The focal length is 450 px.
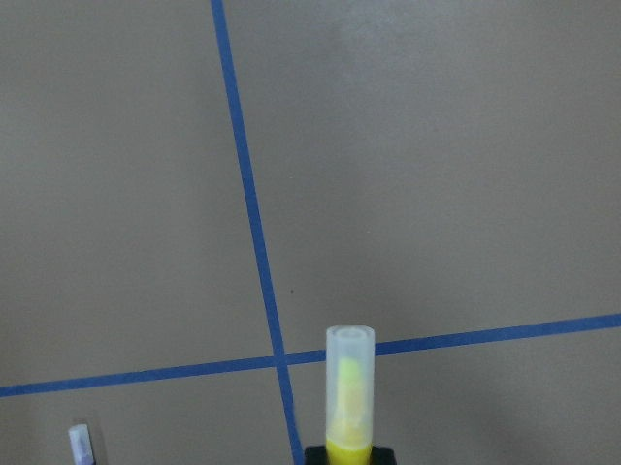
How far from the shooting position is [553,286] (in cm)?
34.0

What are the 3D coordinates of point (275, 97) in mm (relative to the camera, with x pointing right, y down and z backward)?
(-29, -109, -365)

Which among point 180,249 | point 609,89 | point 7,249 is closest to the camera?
point 609,89

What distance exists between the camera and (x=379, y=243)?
360 mm

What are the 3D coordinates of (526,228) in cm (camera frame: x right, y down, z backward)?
(16.4, -0.2, -34.0)

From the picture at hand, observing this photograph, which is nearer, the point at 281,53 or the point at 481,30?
the point at 481,30

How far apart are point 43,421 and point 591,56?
0.563 m

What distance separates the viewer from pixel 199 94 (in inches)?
14.80

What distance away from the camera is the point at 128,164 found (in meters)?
0.391

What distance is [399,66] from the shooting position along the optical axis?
1.140ft

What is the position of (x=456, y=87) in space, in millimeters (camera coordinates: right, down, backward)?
(111, -109, -341)

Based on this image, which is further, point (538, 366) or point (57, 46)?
point (57, 46)

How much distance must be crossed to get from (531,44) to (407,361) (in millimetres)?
261

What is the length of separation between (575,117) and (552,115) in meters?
0.016

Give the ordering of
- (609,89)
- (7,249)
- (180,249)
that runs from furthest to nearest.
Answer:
(7,249) → (180,249) → (609,89)

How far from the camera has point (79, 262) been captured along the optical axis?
40.7 centimetres

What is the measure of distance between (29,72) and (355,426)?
425 millimetres

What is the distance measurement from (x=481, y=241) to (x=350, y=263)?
0.103 m

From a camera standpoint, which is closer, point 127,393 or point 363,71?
point 363,71

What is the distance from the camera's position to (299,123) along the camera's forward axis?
0.364m

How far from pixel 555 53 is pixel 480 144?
8.3 centimetres

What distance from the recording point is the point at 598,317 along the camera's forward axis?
0.336 metres

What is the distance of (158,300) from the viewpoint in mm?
396
